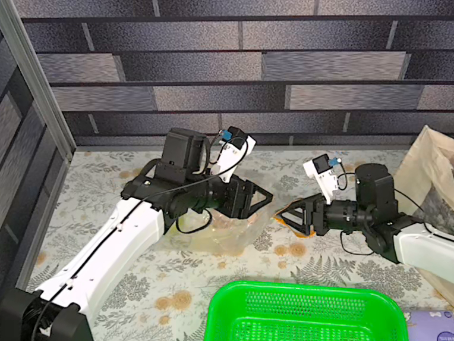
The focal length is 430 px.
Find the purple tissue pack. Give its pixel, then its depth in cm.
(436, 335), 83.1 cm
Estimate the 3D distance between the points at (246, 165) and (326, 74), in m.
0.32
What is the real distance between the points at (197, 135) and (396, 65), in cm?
64.8
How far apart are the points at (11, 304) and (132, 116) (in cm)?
81.4
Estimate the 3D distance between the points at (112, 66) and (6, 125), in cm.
27.7
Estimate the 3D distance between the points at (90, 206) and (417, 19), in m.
0.91
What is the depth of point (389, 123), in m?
1.22
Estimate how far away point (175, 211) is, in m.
0.62
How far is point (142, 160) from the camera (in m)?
1.22
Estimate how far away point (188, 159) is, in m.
0.66
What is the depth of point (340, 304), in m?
0.87
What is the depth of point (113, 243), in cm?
52.6
